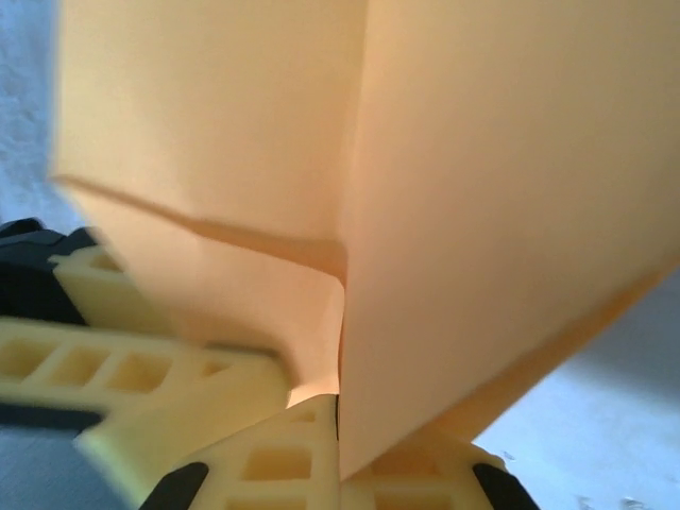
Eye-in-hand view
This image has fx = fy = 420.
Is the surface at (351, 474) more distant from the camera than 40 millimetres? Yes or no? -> yes
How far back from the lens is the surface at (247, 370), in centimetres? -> about 9.1 centimetres
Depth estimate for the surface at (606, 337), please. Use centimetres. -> about 8.7 centimetres
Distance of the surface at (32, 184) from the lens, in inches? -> about 14.1 inches
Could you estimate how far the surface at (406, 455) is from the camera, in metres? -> about 0.069 metres
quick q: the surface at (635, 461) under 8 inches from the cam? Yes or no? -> yes
